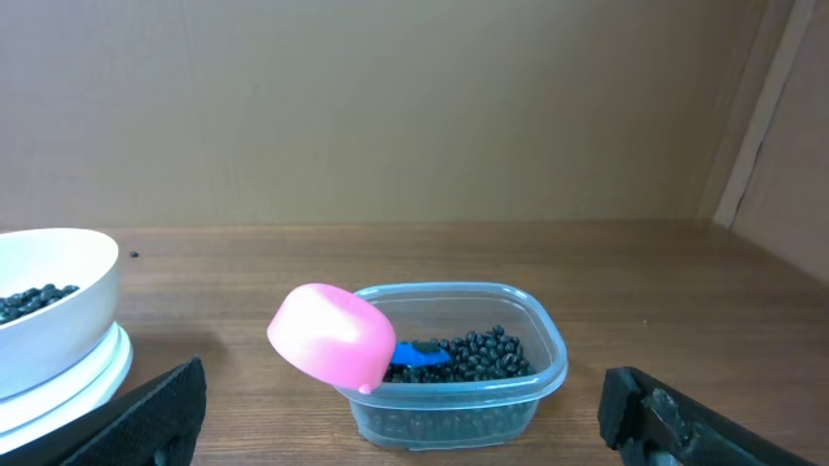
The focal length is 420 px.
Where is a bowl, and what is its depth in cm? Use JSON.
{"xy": [61, 256], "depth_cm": 36.8}
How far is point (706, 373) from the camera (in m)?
0.362
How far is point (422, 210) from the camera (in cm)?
63.8
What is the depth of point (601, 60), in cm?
56.0
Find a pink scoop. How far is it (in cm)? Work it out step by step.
Location: (332, 337)
Edges: (281, 305), (386, 366)
Size in the image = √((386 − 281)² + (366 − 305)²) = 121 px
True size ≈ 6.8 cm
Distance from the camera = focal length × true size ÷ size in the image = 420 × 6.8 ÷ 121 = 23.6 cm
